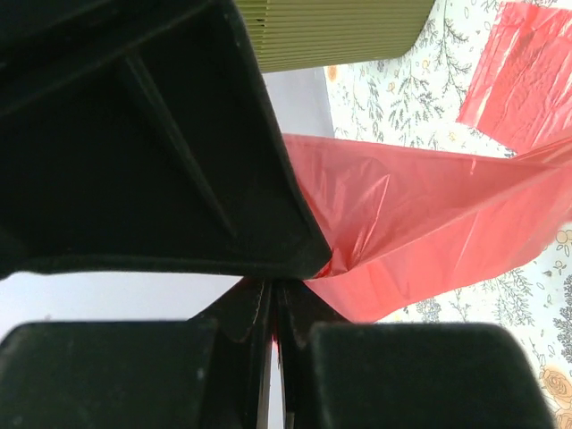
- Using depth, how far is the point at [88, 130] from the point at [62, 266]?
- About 2.6 cm.
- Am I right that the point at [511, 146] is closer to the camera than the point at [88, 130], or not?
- No
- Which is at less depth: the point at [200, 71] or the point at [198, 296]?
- Looks like the point at [200, 71].
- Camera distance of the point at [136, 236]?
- It's roughly 7.5 cm from the lens.
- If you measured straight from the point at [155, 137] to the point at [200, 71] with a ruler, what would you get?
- Roughly 1.7 cm in a straight line.
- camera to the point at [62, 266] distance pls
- It's roughly 6.4 cm from the lens.
